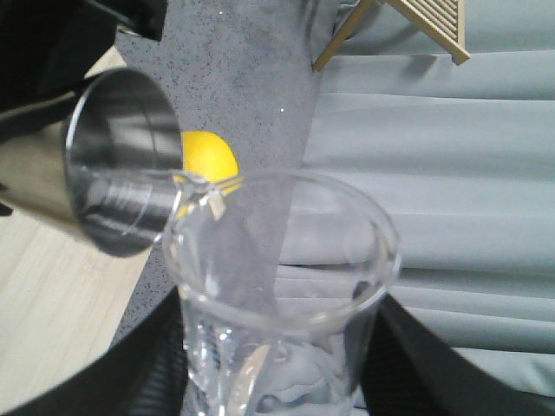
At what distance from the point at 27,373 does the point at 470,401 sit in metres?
0.249

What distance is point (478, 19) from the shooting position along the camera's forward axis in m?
0.833

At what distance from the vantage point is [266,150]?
608mm

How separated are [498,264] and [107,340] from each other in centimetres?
51.7

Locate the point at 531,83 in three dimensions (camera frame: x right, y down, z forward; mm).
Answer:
(427, -196, 729)

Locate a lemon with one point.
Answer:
[209,158]

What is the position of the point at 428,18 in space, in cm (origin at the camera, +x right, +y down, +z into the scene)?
(24.9, -30.2, 71.9)

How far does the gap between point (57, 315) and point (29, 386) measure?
0.040 meters

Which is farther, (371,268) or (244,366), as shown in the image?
(371,268)

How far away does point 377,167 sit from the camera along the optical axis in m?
0.750

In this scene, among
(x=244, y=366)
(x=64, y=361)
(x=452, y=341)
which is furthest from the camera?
(x=452, y=341)

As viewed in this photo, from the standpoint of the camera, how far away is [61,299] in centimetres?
25.7

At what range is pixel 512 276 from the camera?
0.596 m

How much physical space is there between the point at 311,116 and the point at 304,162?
0.099 metres

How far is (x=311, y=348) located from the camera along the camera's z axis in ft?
0.293

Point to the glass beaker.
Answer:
(277, 294)

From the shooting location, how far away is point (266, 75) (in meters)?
0.598

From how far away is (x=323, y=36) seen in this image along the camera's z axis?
2.854 feet

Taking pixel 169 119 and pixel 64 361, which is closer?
pixel 169 119
